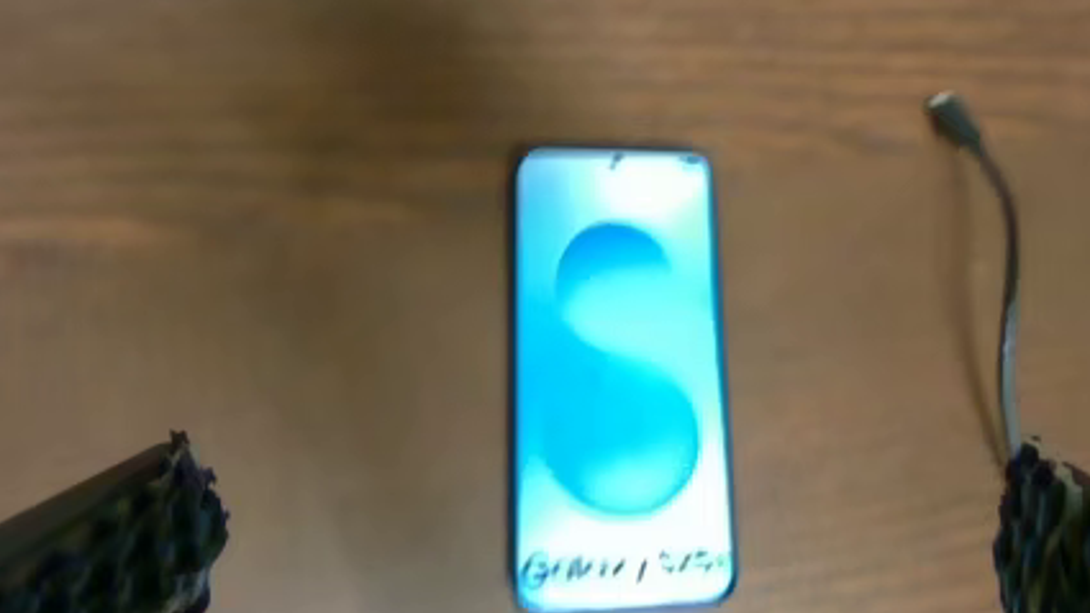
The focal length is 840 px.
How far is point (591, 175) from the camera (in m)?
0.311
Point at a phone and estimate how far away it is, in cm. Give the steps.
Pixel: (624, 514)
Edges: (615, 151), (625, 610)
Apparent size = sqrt((625 - 615)^2 + (610 - 151)^2) = 459 px
Real size: about 15.9 cm
Depth = focal length * real size / apparent size = 840 * 15.9 / 459 = 29.1 cm
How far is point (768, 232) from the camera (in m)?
0.327
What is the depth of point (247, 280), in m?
0.285
